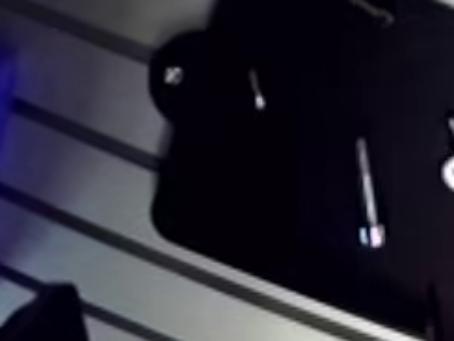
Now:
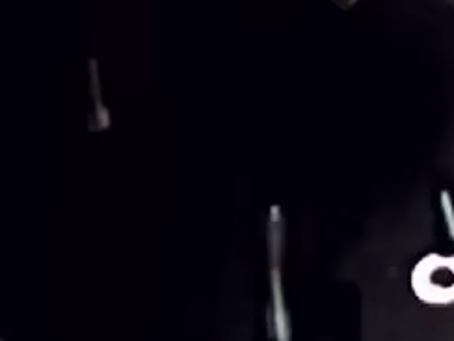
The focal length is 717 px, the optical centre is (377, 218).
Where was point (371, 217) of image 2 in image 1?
[415, 141]
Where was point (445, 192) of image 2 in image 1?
[451, 119]
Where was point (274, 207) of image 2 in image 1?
[359, 139]
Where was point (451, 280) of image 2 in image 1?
out of view
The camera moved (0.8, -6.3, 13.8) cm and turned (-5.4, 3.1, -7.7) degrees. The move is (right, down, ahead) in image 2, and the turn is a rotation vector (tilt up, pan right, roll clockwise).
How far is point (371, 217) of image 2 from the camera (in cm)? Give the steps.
In image 1: (415, 141)
Lens distortion: small
Corrected for the turn = (415, 141) rotated by (5.4, -3.1, 7.7) degrees = (391, 75)
Parallax in y = 75 - 217 = -142 px
Pixels from centre = 75 - 218 = -143 px
Depth = (focal length * move down - pixels from centre * move ahead) / parallax = (717 * (-6.3) - (-143) * 13.8) / (-142) = (-4517.1 - (-1973.4)) / (-142) = -2543.7 / (-142) = 17.9 cm
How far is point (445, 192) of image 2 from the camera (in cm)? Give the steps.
In image 1: (451, 119)
Lens distortion: small
Corrected for the turn = (451, 119) rotated by (5.4, -3.1, 7.7) degrees = (430, 58)
Parallax in y = 58 - 192 = -134 px
Pixels from centre = 58 - 218 = -160 px
Depth = (focal length * move down - pixels from centre * move ahead) / parallax = (717 * (-6.3) - (-160) * 13.8) / (-134) = (-4517.1 - (-2208)) / (-134) = -2309.1 / (-134) = 17.2 cm
